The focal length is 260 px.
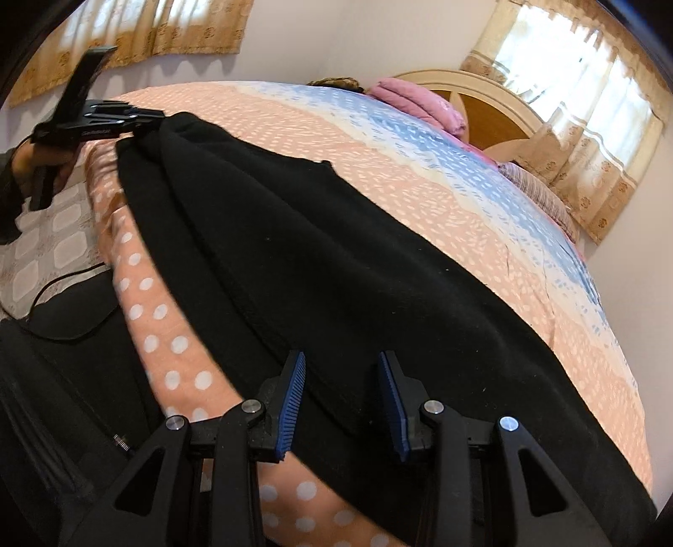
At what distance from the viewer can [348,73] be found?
1617mm

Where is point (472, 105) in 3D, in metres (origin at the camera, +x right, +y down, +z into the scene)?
(0.911, -1.245, 1.245)

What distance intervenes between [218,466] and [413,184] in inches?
16.95

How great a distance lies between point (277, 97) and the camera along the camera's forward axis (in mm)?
587

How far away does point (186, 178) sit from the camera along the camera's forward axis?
176mm

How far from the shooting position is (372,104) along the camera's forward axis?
0.981 meters

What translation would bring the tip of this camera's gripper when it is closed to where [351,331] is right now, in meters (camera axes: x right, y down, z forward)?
(0.006, -0.013, 0.011)

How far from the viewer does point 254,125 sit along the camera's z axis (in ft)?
1.252

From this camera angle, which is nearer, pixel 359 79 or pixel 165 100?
pixel 165 100

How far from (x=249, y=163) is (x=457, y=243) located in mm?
255

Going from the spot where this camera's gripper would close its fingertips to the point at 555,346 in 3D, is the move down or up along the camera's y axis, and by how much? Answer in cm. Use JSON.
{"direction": "down", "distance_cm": 3.6}

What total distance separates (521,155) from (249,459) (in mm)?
1908

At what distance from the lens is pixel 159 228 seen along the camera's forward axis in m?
0.159

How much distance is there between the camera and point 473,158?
3.146 ft

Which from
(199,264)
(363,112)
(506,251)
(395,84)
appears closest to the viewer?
(199,264)

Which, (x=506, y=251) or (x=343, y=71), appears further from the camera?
(x=343, y=71)

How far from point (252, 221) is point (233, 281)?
4.6 cm

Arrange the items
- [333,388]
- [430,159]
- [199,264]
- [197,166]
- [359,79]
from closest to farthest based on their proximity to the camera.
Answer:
1. [333,388]
2. [199,264]
3. [197,166]
4. [430,159]
5. [359,79]

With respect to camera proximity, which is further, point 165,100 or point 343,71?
point 343,71

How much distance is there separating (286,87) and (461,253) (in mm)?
945

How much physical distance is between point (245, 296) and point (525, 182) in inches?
61.83

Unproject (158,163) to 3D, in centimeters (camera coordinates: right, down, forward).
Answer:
(-19.0, -13.2, 19.8)

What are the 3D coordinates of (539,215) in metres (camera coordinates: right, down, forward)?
(0.869, -0.318, 0.837)

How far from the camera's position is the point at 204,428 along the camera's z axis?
0.064m

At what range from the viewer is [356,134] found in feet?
1.645

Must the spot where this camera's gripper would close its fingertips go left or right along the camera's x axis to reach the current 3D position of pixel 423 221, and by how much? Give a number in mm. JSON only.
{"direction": "right", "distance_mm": 104}

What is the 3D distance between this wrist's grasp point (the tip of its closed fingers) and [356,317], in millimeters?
26
